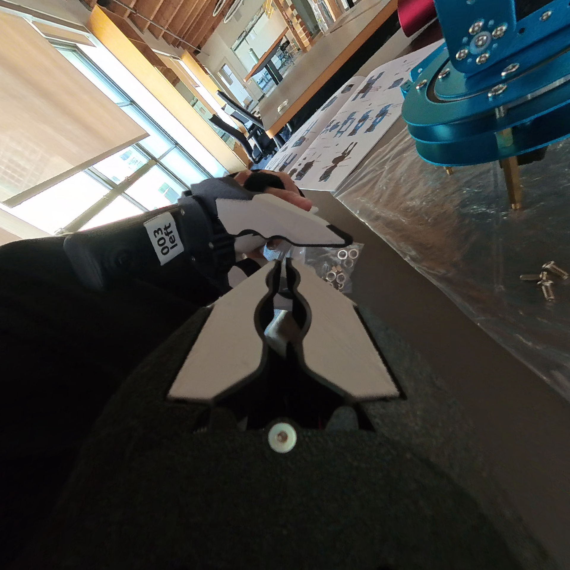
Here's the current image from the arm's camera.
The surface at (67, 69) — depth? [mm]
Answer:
Roughly 2520 mm
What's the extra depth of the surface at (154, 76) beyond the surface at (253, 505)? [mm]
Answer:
Roughly 3619 mm
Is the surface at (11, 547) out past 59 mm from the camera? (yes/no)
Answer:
Yes
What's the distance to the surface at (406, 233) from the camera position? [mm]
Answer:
Roughly 201 mm
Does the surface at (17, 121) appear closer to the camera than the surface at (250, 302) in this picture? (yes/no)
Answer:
No
